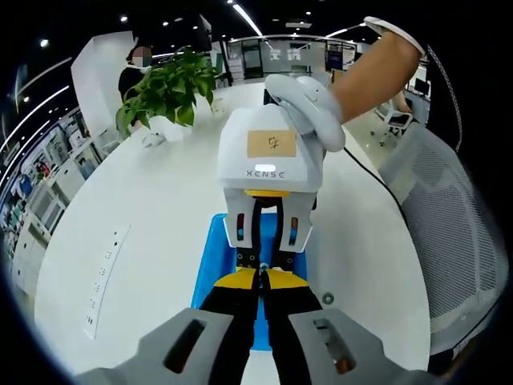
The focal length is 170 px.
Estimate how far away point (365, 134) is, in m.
2.016
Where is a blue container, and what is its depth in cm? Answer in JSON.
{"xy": [218, 260], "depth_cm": 21.6}
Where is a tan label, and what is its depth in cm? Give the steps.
Pixel: (264, 143)
Opposite edges: (248, 144), (295, 144)
Apparent span = 295 - 248 = 47 px
Real span ≈ 2.5 cm
Distance from the camera = focal length × real span / apparent span = 170 × 2.5 / 47 = 9.0 cm
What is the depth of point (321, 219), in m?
0.269
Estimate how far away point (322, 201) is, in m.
0.296
